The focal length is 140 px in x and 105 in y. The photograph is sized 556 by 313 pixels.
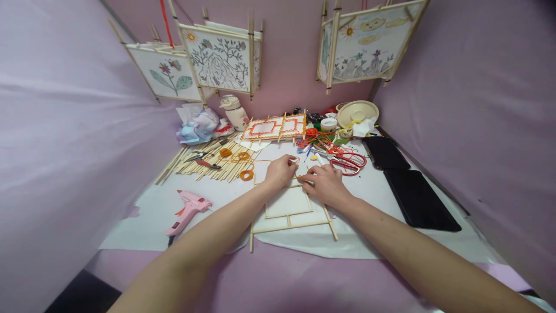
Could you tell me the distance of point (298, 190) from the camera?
1.160ft

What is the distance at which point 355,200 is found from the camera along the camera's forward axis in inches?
10.73

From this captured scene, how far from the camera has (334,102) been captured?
22.65 inches

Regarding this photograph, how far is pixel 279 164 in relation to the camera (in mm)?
337

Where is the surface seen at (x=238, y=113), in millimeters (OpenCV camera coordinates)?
(-174, -232, 564)

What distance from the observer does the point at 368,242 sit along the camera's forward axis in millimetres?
247

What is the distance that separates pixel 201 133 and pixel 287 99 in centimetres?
39.2

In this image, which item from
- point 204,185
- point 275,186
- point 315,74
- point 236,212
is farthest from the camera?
point 315,74

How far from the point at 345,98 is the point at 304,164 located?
419 millimetres

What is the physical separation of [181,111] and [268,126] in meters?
0.313

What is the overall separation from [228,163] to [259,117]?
0.348 m

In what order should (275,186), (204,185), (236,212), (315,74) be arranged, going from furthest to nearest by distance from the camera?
(315,74)
(204,185)
(275,186)
(236,212)

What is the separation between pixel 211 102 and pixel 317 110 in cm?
44.6

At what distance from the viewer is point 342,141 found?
0.471 meters

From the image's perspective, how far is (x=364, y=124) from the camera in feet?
1.493

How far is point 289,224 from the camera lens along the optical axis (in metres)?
0.292

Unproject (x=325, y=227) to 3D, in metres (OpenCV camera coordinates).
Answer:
(0.090, 0.191, 0.281)

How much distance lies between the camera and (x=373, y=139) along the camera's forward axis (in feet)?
1.527

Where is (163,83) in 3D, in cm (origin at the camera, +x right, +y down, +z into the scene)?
(-34.2, -28.0, 40.7)

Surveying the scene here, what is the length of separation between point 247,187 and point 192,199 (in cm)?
14.3

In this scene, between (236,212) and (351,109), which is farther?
(351,109)

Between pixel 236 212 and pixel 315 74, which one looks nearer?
pixel 236 212
